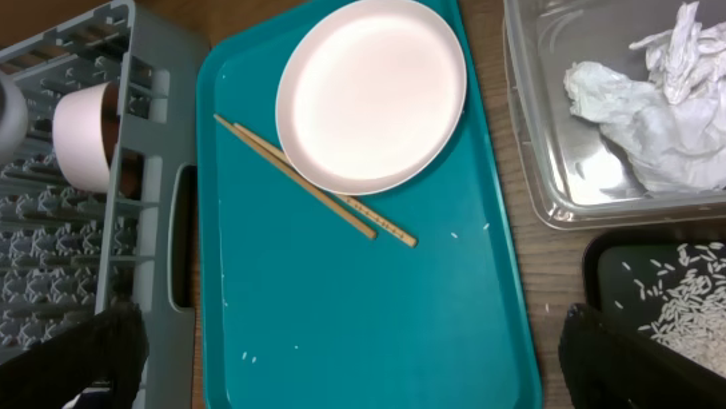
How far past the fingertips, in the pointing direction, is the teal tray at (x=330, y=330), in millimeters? It's 214 mm.
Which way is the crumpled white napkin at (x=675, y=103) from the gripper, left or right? That's right.
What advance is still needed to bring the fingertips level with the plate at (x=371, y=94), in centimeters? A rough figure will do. 33 cm in the pointing direction.
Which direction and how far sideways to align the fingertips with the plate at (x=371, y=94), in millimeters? It's 17 mm right.
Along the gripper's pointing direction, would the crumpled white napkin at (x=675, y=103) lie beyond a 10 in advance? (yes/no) no
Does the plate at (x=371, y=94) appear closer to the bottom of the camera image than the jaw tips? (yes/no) No.
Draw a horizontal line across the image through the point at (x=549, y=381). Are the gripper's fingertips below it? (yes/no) No.
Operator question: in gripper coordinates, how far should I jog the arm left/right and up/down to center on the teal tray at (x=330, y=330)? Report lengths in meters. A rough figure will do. It's 0.02 m left and 0.22 m down.
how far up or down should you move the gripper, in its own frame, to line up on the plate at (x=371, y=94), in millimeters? It's 36 mm down.
